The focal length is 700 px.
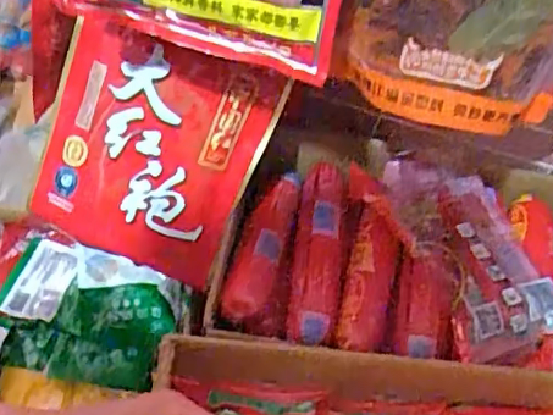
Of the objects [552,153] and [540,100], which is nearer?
[540,100]

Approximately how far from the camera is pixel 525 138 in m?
0.623

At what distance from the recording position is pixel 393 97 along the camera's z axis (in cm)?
45.2

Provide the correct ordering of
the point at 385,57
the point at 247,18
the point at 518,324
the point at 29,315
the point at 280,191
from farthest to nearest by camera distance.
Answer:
the point at 29,315 > the point at 280,191 > the point at 518,324 > the point at 385,57 > the point at 247,18

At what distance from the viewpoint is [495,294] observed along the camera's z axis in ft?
1.747

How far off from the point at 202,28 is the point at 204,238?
213mm

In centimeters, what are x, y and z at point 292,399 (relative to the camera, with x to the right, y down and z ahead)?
(1.1, 14.0, 51.0)

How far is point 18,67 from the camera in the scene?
1133mm

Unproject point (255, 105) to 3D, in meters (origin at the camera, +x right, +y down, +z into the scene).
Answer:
(-0.016, -0.081, 0.550)

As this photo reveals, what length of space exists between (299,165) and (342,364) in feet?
0.748

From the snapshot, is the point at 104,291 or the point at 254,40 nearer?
the point at 254,40

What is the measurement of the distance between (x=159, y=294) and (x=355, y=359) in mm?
354

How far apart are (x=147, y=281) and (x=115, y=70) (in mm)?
296

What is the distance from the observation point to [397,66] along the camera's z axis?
1.463 feet

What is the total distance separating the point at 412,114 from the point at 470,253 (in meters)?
0.150

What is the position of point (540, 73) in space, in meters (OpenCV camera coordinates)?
(0.170, -0.086, 0.451)

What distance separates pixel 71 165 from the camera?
57.9 centimetres

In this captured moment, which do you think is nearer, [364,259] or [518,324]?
[518,324]

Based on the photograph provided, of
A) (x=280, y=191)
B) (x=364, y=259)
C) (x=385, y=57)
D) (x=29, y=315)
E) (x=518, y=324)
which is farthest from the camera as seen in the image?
(x=29, y=315)

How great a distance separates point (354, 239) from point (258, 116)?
13.3 cm

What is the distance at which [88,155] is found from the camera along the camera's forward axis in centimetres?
57.3

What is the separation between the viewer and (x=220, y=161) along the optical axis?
1.840 feet

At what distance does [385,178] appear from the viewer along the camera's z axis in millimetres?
589
